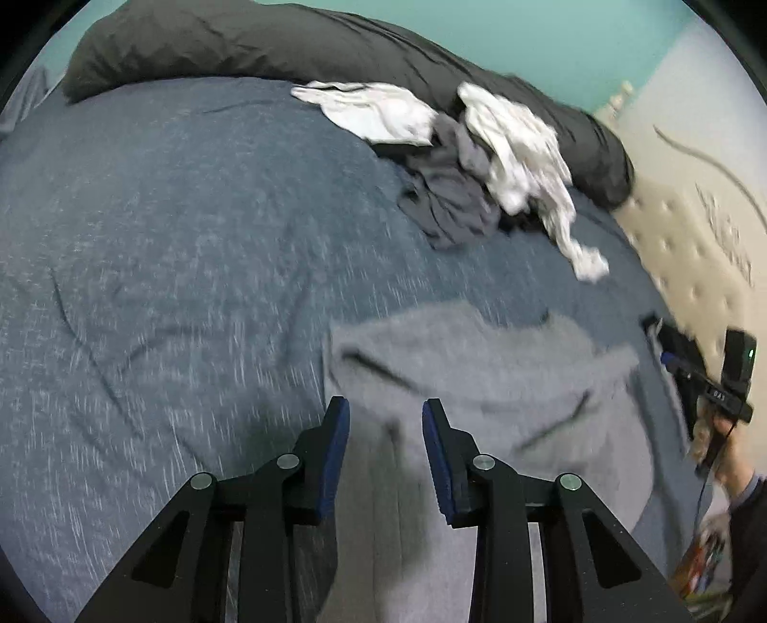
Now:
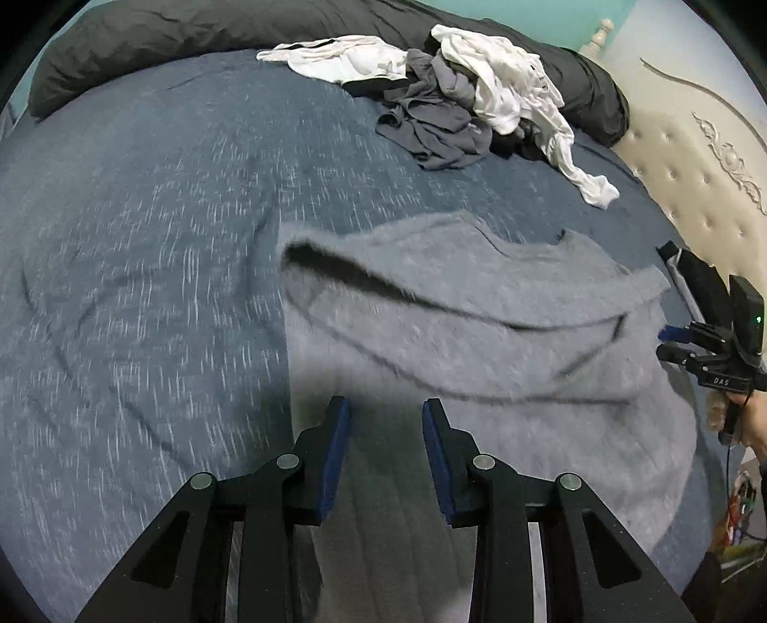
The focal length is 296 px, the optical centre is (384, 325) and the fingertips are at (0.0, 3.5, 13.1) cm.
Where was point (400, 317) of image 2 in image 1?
[404, 397]
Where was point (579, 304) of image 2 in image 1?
[549, 384]
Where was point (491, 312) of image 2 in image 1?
[474, 394]
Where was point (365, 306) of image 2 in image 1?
[384, 390]
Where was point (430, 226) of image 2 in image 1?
[434, 318]
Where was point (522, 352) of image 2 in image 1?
[492, 431]
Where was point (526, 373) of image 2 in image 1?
[494, 447]
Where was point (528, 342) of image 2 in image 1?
[498, 422]
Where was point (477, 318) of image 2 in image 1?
[461, 401]
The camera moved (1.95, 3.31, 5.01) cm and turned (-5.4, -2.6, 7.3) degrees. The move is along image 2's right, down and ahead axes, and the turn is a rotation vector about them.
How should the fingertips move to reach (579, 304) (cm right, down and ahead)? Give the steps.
Match in image 1: (549, 384)
Lens distortion: too large to triangulate
Depth by eye ~ 20.7 cm
Right of the camera ~ 16.2 cm
Down from the camera ~ -1.7 cm
Offset = (right, down, depth) - fingertips = (16.2, -1.7, 20.7) - (0.0, 3.5, 13.1) = (16.2, -5.2, 7.6) cm
Between the fingers? no
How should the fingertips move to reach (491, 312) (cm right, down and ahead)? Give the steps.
Match in image 1: (474, 394)
Lens distortion: too large to triangulate
Depth by eye ~ 17.0 cm
Right of the camera ~ 6.4 cm
Down from the camera ~ -0.8 cm
Offset = (right, down, depth) - fingertips = (6.4, -0.8, 17.0) - (0.0, 3.5, 13.1) = (6.4, -4.3, 3.9) cm
Between the fingers? no
